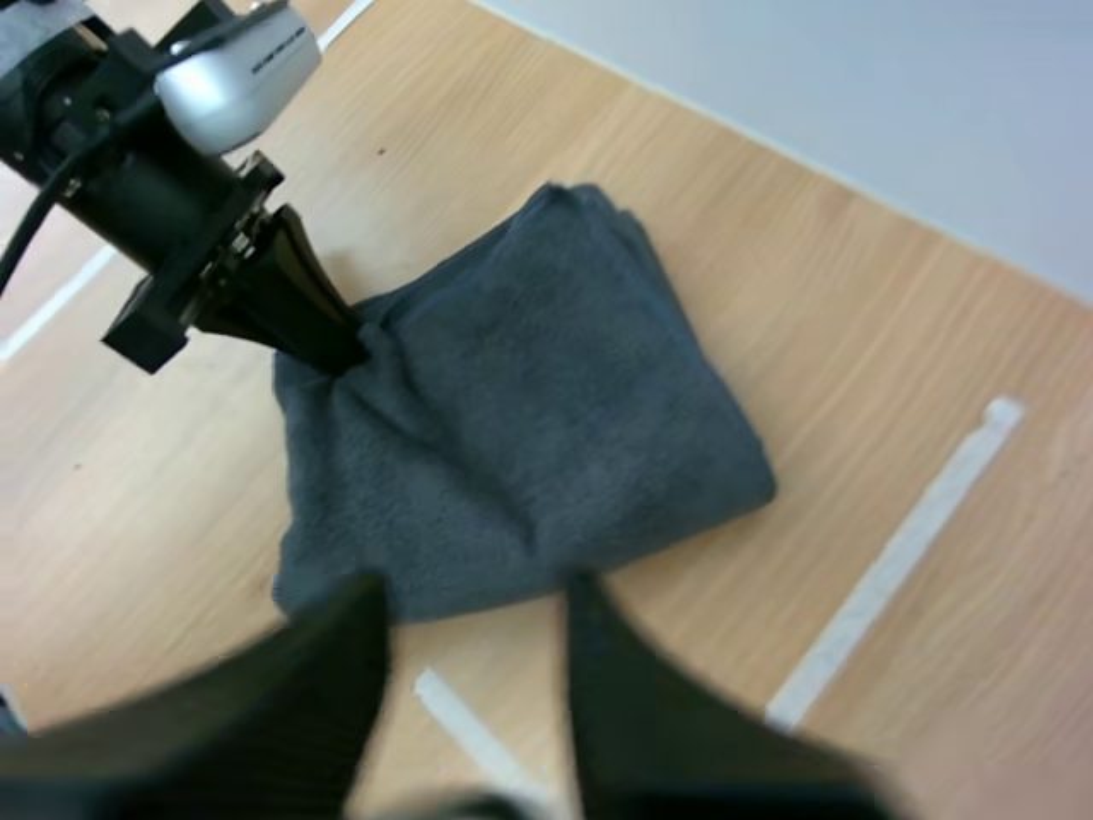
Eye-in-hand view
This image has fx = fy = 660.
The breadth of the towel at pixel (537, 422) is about 20.8 centimeters.
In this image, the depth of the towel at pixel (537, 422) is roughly 29.3 centimeters.
